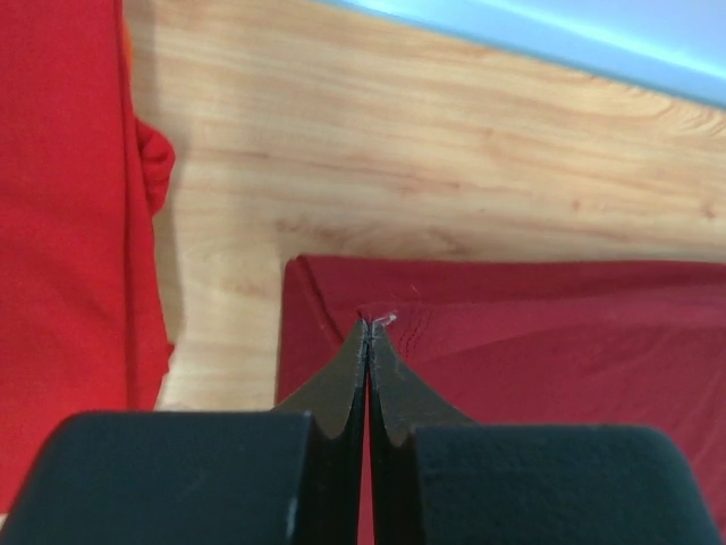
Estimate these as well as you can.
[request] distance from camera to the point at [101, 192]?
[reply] Around 17.6 cm.
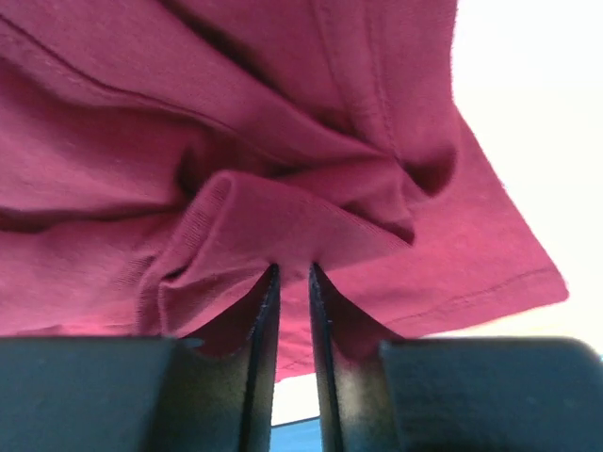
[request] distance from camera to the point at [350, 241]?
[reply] Around 12.8 cm.
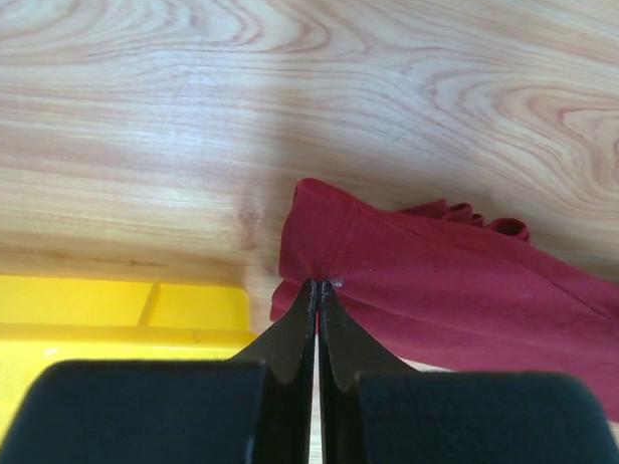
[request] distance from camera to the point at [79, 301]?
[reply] Around 20.3 cm.
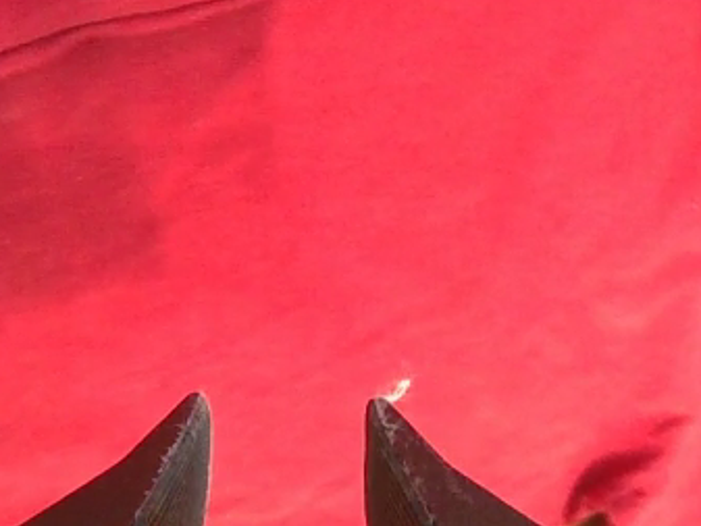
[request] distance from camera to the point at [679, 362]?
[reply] Around 33.0 cm.
